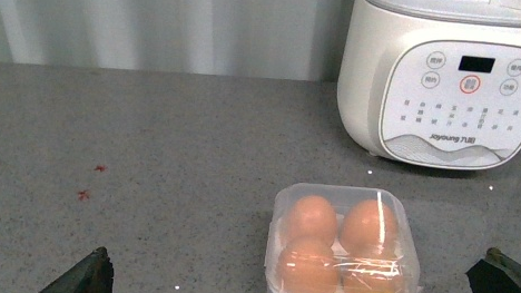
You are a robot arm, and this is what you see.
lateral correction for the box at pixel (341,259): right
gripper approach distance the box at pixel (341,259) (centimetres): 14.2
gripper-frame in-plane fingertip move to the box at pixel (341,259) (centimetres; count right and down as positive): 4.9, 12.2
